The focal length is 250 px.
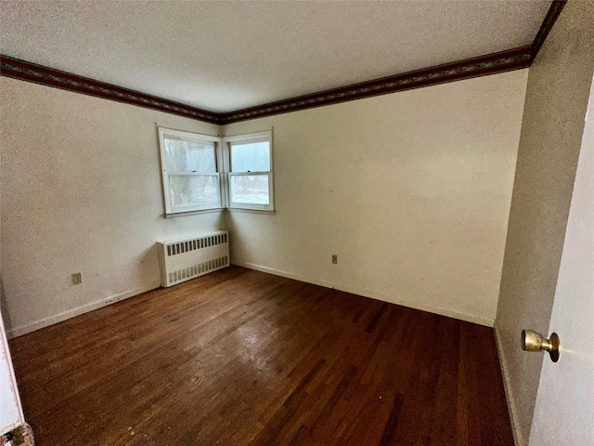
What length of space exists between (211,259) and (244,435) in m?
2.74

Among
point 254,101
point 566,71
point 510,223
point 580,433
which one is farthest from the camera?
point 254,101

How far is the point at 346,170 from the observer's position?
9.64 feet

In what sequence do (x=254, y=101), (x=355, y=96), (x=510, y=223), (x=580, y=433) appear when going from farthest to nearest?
(x=254, y=101) → (x=355, y=96) → (x=510, y=223) → (x=580, y=433)

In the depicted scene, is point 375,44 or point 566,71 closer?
point 566,71

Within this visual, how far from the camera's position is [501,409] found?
5.02 ft

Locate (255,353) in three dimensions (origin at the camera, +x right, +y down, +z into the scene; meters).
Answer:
(-0.34, 1.06, 2.03)

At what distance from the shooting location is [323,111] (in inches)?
118

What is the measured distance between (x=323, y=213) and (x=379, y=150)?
0.99 metres

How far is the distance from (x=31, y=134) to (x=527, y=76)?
13.8 ft

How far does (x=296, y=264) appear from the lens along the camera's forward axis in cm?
352

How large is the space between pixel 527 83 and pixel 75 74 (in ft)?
13.0

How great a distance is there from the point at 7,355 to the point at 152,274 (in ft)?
9.65

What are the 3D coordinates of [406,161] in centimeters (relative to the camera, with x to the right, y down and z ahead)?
(113, -63, 257)

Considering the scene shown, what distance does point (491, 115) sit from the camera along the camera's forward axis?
2.14 meters

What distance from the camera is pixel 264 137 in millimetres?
3547

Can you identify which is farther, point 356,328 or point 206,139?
point 206,139

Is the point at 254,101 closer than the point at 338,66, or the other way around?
the point at 338,66

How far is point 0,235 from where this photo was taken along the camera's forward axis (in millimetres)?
2121

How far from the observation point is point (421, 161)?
2.49m

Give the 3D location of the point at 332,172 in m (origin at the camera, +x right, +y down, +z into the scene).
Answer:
(0.44, -0.62, 3.04)

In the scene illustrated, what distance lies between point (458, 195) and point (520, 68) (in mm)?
1079

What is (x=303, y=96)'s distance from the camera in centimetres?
308
